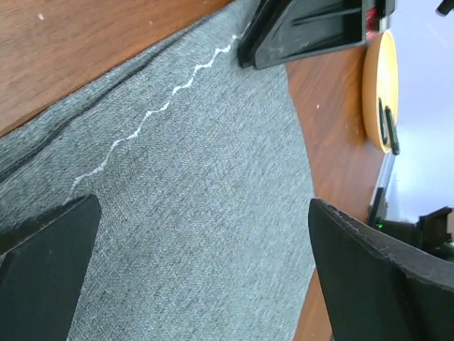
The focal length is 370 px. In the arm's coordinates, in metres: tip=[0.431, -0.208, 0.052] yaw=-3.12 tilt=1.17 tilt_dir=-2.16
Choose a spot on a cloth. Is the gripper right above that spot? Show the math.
Cloth: at (184, 139)
Spot straight below the gripper: (132, 196)
Offset right in the picture ≈ 0.038 m
Offset up in the picture ≈ 0.027 m
Picture right, in the arm's axes = (cos(yaw), sin(yaw)) = (cos(-3.12), sin(-3.12)) = (-1.000, -0.022)
Picture up, in the arm's axes = (-sin(yaw), cos(yaw)) = (0.022, -1.000)
Move = offset right · picture right + offset up · picture up = 0.038 · (-1.000, -0.022) + 0.027 · (0.022, -1.000) = (-0.037, -0.028) m
Target = tip + move = (0.431, -0.208) + (-0.037, -0.028) = (0.394, -0.236) m
Distance to move = √((-0.037)² + (-0.028)²) = 0.046 m
Lined up (within 0.02 m)? 0.046 ≥ 0.02, so no
